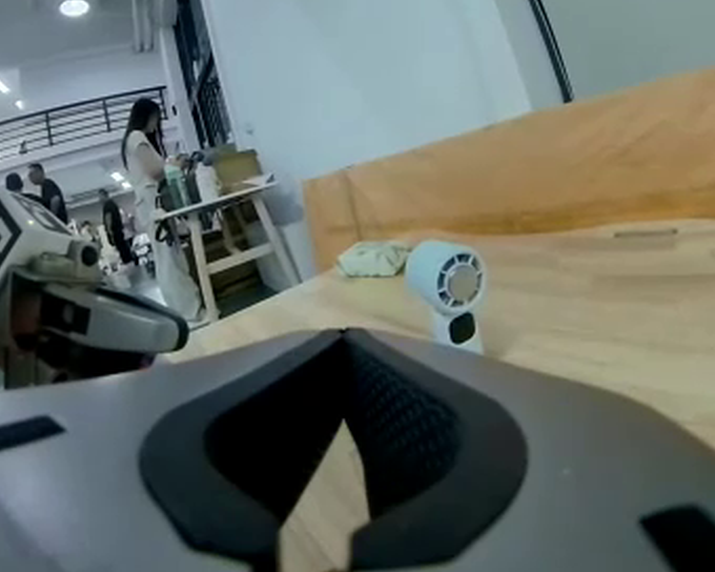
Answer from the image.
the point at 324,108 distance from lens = 1.25 meters
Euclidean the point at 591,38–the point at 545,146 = 0.39 meters
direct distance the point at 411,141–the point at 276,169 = 1.25 meters
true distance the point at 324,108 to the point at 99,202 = 5.25 meters
